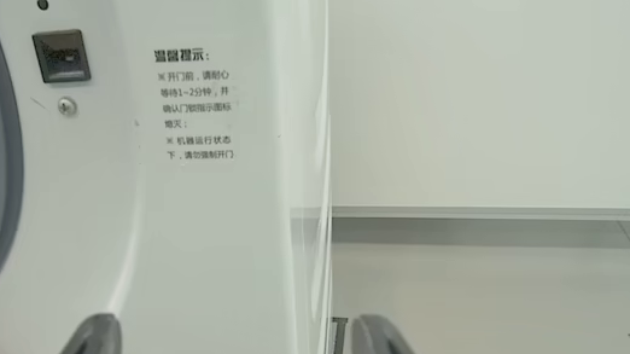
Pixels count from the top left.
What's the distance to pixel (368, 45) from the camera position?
about 78.7 cm
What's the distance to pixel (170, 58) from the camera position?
about 21.9 cm
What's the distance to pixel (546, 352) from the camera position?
about 69.1 cm
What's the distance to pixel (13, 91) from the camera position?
about 24.2 cm
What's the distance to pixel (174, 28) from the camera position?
about 21.6 cm
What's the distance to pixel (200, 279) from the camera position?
about 25.4 cm
